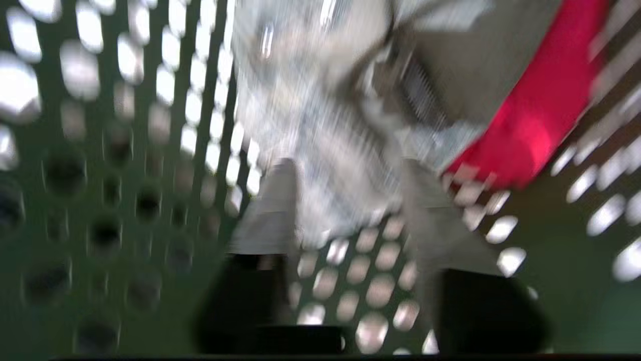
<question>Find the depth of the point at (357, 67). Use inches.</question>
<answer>7.2 in</answer>
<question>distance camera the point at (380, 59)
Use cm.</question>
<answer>18.5 cm</answer>
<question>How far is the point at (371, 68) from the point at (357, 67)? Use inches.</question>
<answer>0.3 in</answer>
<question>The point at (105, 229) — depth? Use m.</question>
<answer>0.188 m</answer>
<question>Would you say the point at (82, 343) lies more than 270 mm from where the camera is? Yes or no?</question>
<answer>No</answer>
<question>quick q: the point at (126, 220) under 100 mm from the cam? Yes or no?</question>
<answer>No</answer>
